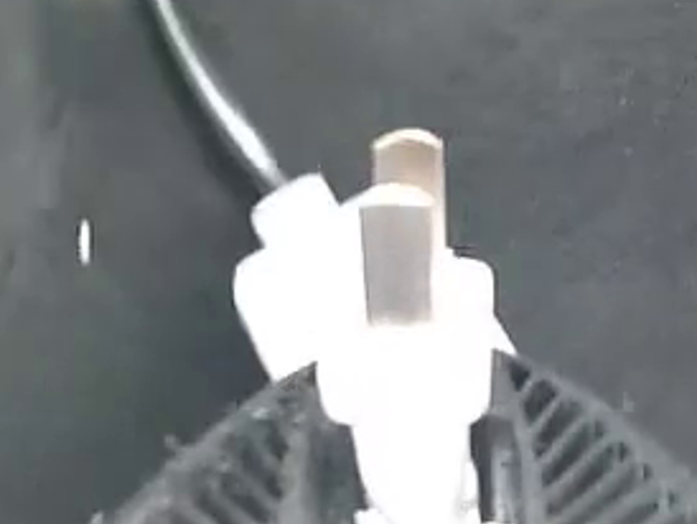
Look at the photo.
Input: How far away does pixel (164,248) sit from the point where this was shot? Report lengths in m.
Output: Looks like 0.170 metres.
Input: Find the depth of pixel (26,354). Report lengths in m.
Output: The depth is 0.167 metres.
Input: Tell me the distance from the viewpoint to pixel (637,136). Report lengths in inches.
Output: The depth is 7.0 inches.
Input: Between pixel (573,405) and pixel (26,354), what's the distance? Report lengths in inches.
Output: approx 3.4 inches
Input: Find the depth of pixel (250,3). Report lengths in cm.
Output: 17.3 centimetres.
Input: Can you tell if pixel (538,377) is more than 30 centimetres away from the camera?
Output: no
